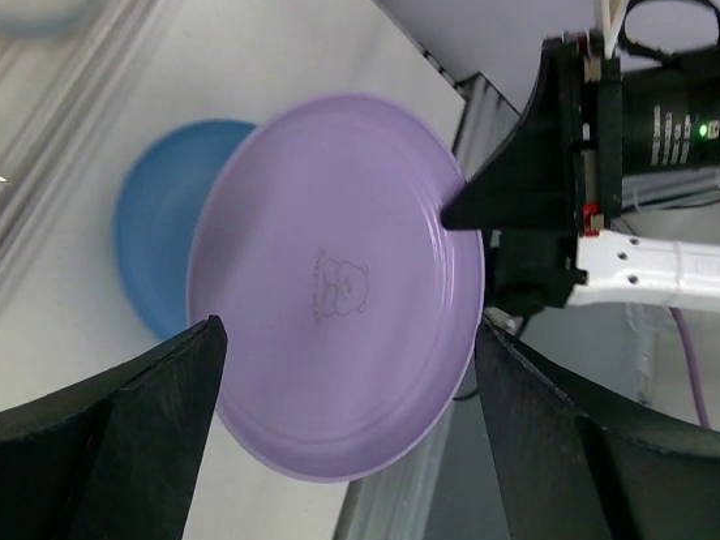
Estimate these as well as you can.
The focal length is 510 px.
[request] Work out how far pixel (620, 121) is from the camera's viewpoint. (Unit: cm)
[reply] 23.8
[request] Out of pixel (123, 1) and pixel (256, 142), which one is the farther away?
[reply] pixel (123, 1)
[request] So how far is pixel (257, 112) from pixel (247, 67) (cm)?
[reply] 4.1
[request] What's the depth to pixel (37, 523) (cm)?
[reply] 6.7
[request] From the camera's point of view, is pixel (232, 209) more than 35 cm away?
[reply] no
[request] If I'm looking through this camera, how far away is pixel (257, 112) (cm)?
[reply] 44.3
